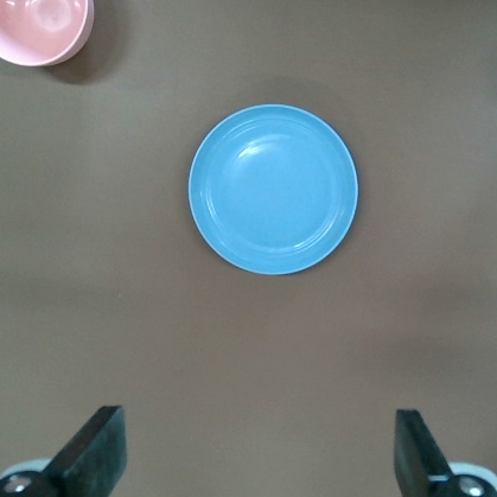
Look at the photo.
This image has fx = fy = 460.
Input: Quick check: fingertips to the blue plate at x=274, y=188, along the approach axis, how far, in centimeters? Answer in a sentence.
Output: In the gripper's forward direction, the gap from the tips to the blue plate at x=274, y=188 measures 40.7 cm.
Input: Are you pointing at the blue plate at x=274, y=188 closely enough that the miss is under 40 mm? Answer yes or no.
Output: no
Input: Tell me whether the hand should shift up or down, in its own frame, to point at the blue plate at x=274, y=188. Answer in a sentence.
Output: In the gripper's own frame, pointing straight at the blue plate at x=274, y=188 requires the gripper to move up.
